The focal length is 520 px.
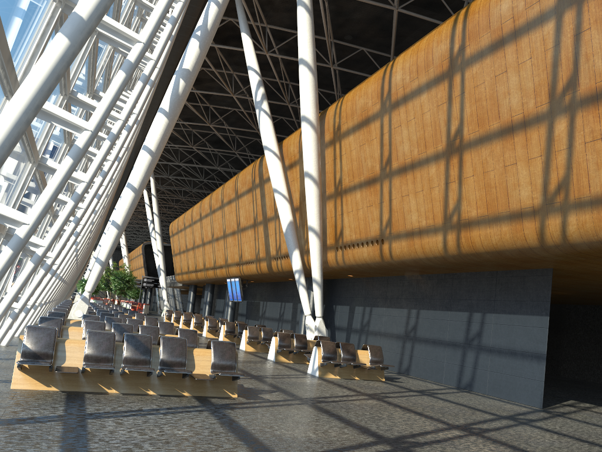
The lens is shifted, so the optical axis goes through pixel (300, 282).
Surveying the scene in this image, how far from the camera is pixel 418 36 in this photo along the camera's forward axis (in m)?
29.6

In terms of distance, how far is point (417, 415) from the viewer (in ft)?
27.9

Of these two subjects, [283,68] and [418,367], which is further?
[283,68]

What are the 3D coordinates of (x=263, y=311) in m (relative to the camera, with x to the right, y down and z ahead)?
(-2.06, 1.56, 28.19)

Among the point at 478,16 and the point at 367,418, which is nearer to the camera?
the point at 367,418

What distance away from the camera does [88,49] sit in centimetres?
785

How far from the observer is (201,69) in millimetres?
33411

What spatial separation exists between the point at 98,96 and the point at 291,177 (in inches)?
376

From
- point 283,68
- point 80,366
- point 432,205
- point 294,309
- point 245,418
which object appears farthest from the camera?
point 283,68

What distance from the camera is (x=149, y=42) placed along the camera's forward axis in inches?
218

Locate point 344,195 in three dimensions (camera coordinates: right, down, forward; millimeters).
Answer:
(1333, -2651, 15770)

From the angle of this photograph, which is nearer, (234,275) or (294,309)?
(294,309)

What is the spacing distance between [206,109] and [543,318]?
3679 centimetres

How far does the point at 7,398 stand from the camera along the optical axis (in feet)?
21.3

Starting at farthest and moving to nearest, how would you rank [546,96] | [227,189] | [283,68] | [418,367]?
[283,68] → [227,189] → [418,367] → [546,96]

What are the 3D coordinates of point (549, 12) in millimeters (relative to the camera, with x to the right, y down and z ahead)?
(4163, -4504, 8666)

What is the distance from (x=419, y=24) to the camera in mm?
28375

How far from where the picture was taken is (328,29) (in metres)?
27.4

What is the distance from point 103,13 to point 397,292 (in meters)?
14.5

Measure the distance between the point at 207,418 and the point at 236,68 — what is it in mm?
32299

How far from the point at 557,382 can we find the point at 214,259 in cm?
1959

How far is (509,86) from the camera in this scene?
31.5 ft

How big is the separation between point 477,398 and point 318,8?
23.2m
